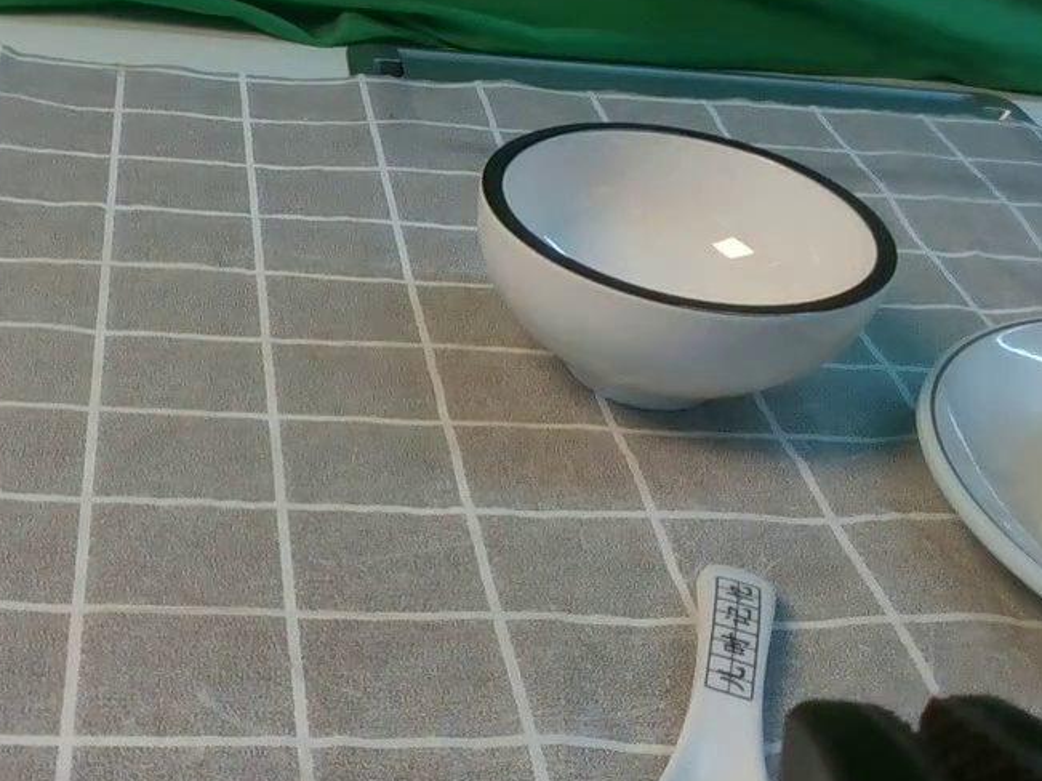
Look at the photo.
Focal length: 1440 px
> Planning a pinch grasp on the bowl located at column 692, row 266: how wide is it? Roughly is fine.
~107 millimetres
> Tell me the distance from the viewpoint to the bowl located at column 692, row 266. Roughly is fine.
~426 millimetres
